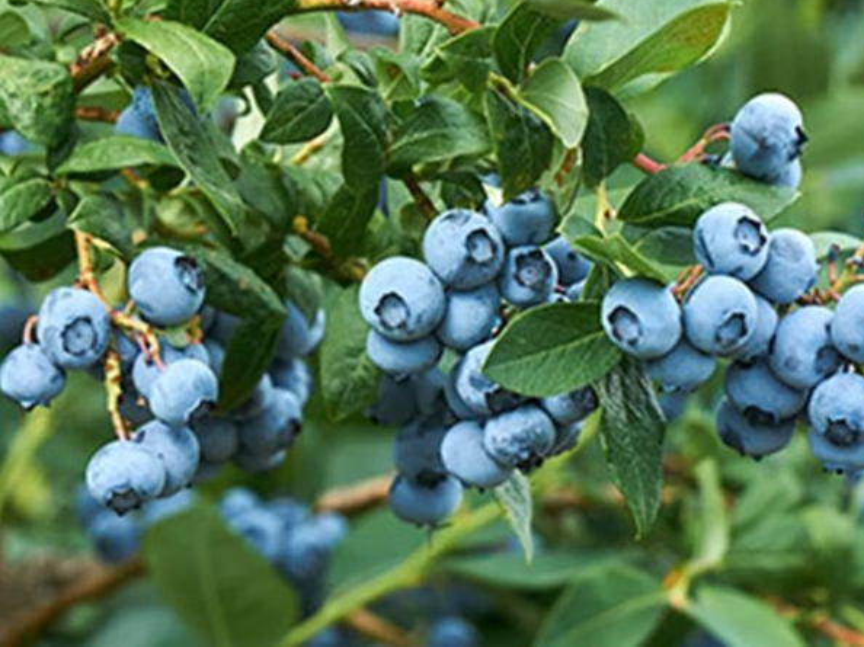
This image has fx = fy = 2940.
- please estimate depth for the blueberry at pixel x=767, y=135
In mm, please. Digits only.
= 553
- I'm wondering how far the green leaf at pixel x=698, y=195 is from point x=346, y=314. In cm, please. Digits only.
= 8.8
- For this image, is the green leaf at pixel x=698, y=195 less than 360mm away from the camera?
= No
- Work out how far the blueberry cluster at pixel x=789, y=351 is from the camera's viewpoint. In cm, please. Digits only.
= 54.9
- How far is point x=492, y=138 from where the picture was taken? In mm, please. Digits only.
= 551
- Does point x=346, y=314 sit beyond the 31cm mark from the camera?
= Yes
